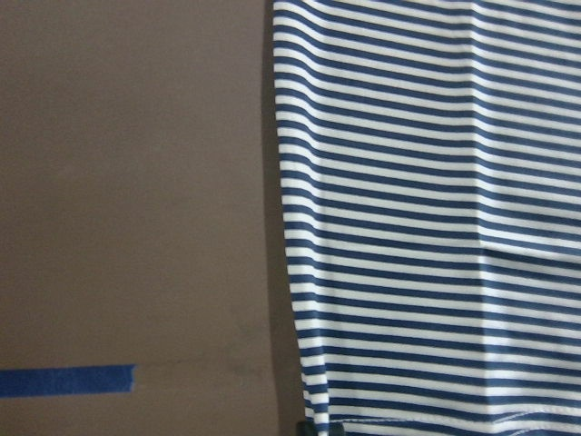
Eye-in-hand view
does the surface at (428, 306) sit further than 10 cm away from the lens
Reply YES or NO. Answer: YES
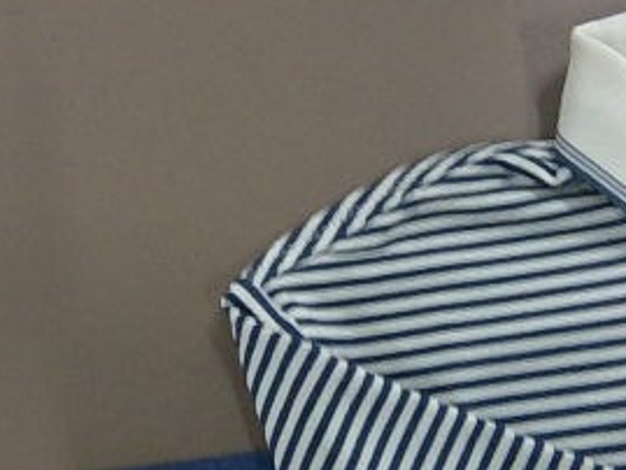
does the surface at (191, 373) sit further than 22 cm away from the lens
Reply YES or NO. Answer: YES
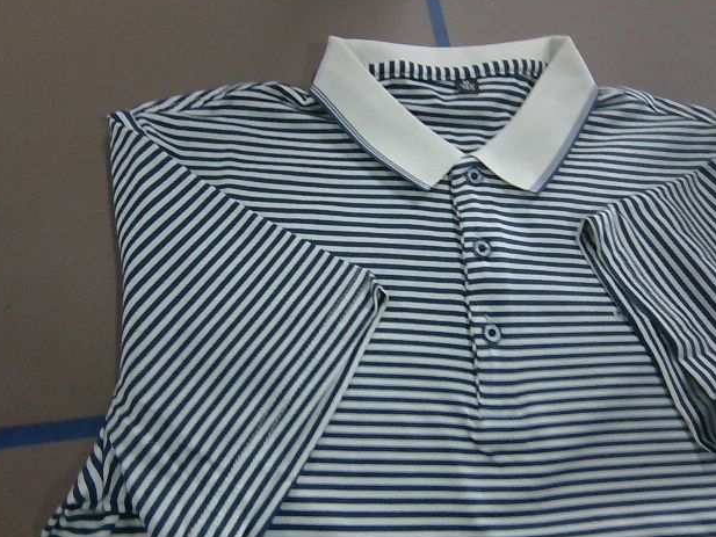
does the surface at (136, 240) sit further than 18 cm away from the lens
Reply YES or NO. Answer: YES
